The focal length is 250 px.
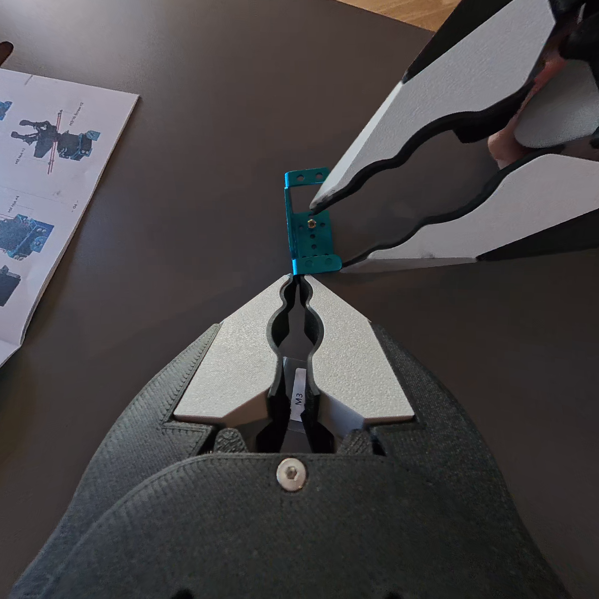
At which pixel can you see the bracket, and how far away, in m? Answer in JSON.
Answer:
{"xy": [310, 226], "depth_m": 0.160}

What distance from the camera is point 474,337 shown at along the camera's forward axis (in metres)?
0.149

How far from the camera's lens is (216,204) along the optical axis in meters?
0.181

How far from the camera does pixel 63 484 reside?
0.504 ft

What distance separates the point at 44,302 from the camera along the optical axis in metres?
0.178

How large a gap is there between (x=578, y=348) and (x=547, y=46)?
0.484 ft

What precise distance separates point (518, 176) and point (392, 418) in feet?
0.312

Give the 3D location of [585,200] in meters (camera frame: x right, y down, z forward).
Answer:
(0.095, -0.033, 0.084)

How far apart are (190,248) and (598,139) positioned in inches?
7.84

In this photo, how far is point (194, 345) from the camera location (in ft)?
0.284

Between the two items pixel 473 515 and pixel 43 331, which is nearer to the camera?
pixel 473 515

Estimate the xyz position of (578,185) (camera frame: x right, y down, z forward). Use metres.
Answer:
(0.093, -0.038, 0.083)

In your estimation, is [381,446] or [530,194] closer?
[381,446]

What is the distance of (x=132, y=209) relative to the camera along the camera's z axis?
0.610ft

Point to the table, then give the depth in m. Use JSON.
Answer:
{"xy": [201, 136], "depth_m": 0.193}

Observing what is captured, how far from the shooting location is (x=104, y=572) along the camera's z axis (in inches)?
1.54

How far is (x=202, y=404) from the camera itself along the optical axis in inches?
2.67

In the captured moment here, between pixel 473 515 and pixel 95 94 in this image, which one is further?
pixel 95 94

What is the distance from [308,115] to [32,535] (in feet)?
1.067
